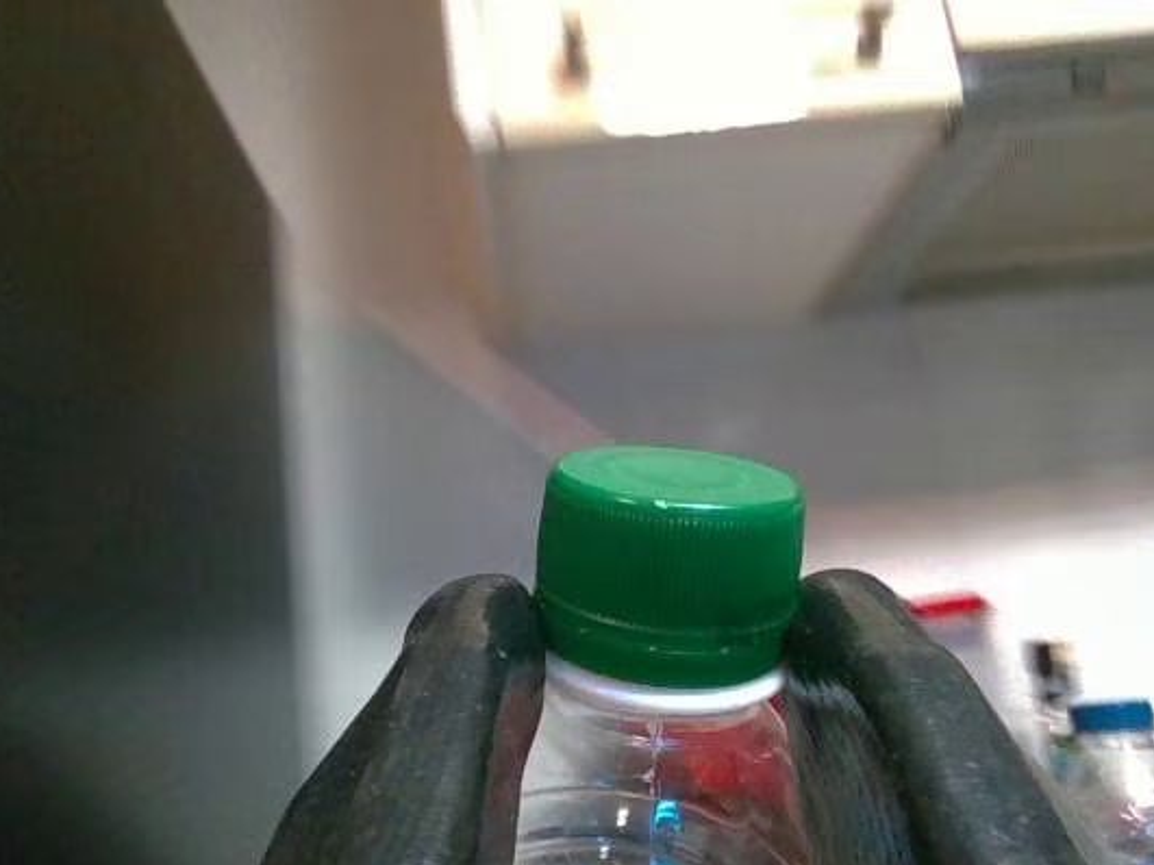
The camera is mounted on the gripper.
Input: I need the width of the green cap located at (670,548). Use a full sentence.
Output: The real-world width of the green cap located at (670,548) is close to 2.6cm.
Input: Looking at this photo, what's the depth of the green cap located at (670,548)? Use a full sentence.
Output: From the lens, the green cap located at (670,548) is about 8.4cm away.
